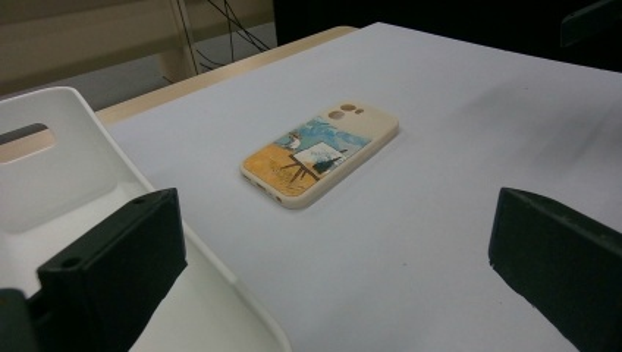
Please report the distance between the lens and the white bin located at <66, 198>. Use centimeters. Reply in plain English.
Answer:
It's about 26.4 centimetres away.
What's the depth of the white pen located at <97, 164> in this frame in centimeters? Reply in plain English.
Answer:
I don't see any white pen in this image.
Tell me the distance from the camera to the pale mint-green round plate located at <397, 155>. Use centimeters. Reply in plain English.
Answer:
I can't see the pale mint-green round plate here.
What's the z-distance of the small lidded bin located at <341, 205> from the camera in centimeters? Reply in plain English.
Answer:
There isn't a small lidded bin in this view.
